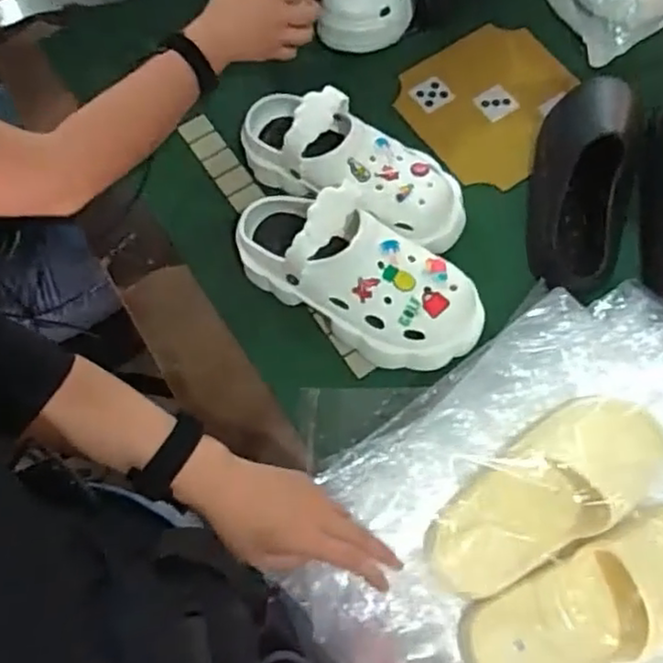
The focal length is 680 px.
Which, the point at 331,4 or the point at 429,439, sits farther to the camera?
the point at 331,4

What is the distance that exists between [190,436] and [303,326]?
0.902 ft

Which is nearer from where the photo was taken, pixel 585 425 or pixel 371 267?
pixel 585 425

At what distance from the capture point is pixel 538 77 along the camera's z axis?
2.774 feet

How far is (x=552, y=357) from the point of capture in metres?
0.654

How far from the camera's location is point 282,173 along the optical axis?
0.769m

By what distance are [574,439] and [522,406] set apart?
0.219 feet

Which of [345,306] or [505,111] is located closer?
[345,306]

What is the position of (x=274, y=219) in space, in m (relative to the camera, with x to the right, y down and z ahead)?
(-0.061, -0.120, 0.727)

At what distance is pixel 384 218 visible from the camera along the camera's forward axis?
0.709 metres

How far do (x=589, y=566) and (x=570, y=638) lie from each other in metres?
0.061

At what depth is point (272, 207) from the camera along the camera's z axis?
2.355 feet

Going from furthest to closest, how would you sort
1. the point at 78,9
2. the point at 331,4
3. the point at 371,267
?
the point at 78,9 → the point at 331,4 → the point at 371,267

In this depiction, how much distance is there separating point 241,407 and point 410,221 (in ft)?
0.882

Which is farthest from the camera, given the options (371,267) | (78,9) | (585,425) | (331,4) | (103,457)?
(78,9)

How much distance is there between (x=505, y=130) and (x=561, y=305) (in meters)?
0.276

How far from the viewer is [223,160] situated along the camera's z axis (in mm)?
814

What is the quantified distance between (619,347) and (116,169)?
1.720 ft

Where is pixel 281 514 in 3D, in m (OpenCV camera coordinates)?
(-0.036, 0.133, 0.494)

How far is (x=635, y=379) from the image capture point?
650 mm

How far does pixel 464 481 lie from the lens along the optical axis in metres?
0.614

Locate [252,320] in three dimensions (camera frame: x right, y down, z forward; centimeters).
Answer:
(-8.9, -1.3, 75.9)

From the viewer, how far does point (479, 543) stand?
0.606m
